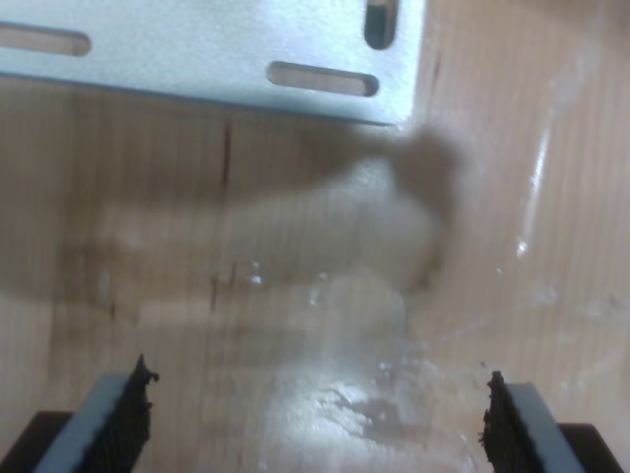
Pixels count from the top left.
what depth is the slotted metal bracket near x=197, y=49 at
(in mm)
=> Relative to the camera, the slotted metal bracket near x=197, y=49 sits at a depth of 154 millimetres.
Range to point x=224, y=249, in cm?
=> Measured from the camera, point x=224, y=249 is 16.7 centimetres away.
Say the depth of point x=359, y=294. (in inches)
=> The distance from the camera to point x=359, y=294 is 6.9 inches.
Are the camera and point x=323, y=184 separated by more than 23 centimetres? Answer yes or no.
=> no
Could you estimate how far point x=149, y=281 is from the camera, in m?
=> The z-distance from the camera to point x=149, y=281 is 0.165 metres.
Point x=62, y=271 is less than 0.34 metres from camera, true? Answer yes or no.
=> yes
